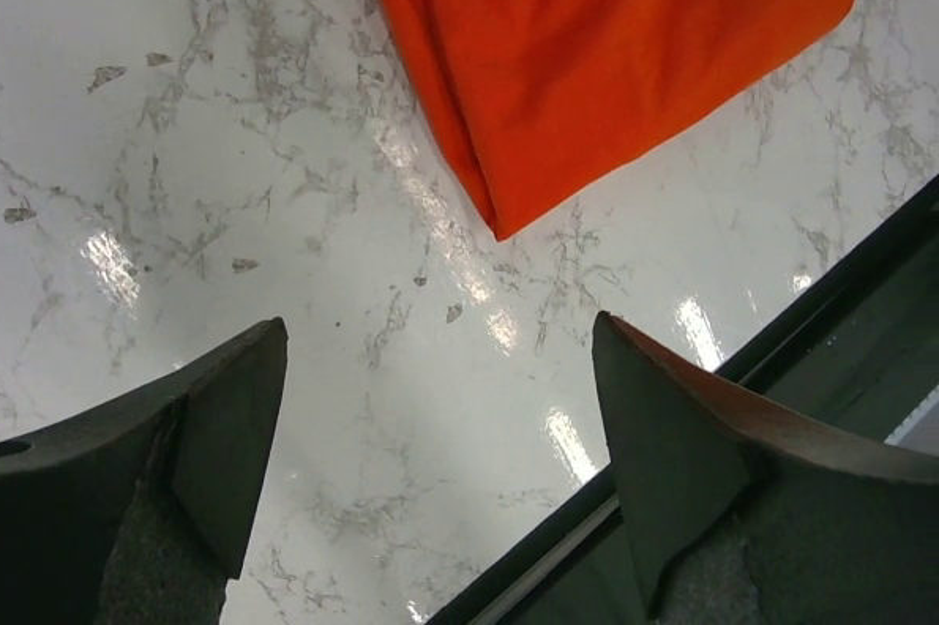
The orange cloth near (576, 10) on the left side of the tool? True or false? False
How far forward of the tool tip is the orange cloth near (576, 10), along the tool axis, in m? 0.182m
